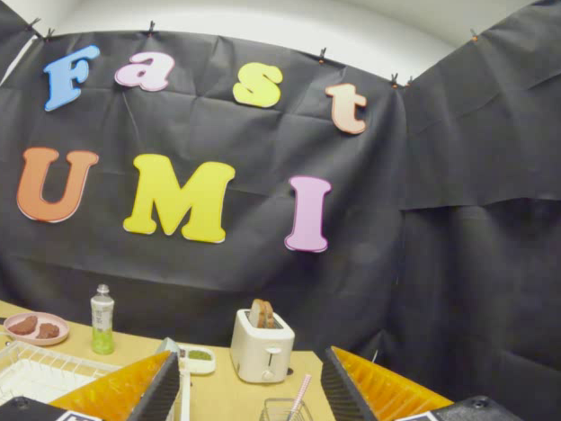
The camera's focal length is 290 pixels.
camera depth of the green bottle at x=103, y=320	58.8 cm.
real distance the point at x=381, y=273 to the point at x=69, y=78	157.8 cm.
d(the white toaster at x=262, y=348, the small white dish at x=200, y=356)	21.3 cm.
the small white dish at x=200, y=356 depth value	68.1 cm.
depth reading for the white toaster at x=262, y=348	60.8 cm.
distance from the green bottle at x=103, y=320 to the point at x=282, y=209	71.3 cm.
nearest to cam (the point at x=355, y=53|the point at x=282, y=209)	The point at x=282, y=209.
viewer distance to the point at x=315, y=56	115.3 cm.
